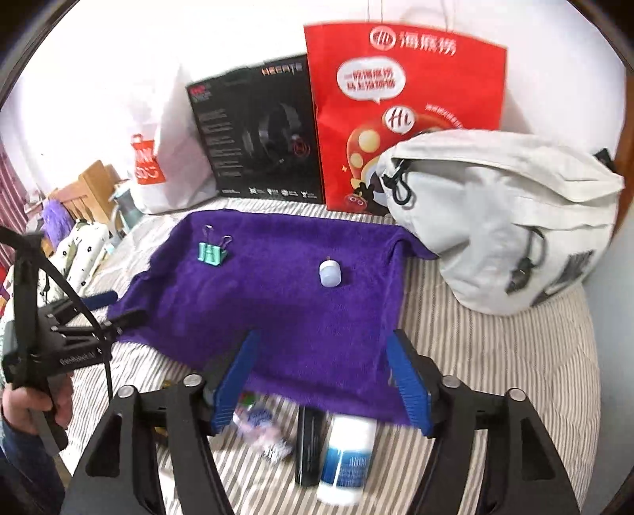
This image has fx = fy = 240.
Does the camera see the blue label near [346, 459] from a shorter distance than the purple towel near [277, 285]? yep
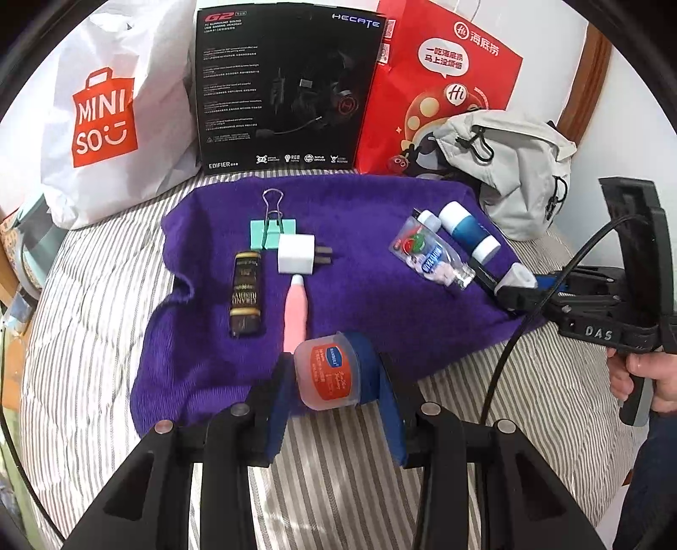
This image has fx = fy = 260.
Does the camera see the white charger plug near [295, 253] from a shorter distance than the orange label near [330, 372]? nope
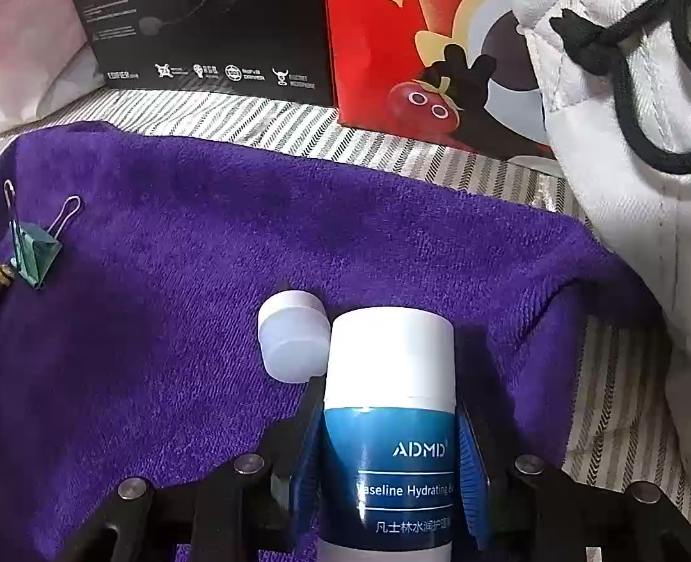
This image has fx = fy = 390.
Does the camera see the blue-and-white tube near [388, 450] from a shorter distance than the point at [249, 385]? yep
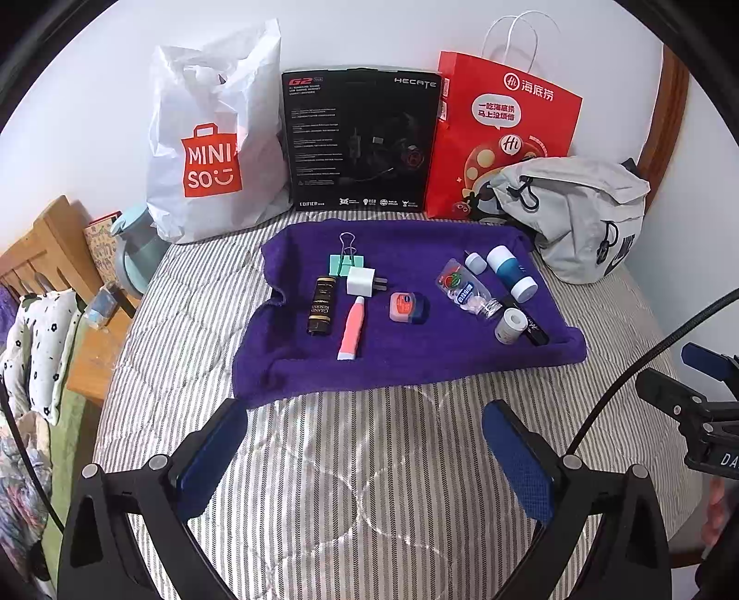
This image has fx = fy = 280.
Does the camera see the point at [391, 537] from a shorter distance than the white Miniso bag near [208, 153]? yep
